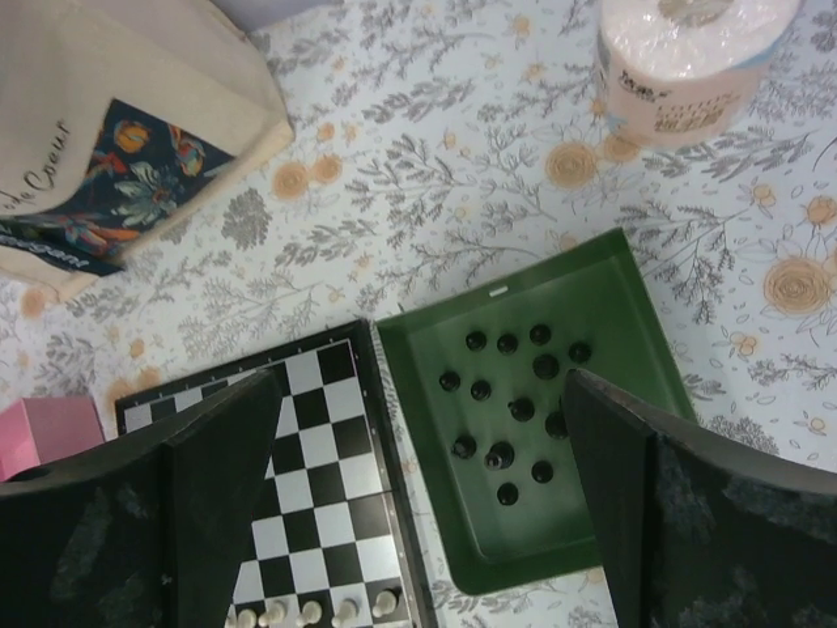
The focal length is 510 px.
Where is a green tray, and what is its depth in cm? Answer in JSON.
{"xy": [585, 293], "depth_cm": 39.0}
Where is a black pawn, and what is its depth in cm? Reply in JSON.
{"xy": [542, 470], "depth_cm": 38.0}
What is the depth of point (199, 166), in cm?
46.7
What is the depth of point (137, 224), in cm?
47.6
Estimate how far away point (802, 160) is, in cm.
35.6
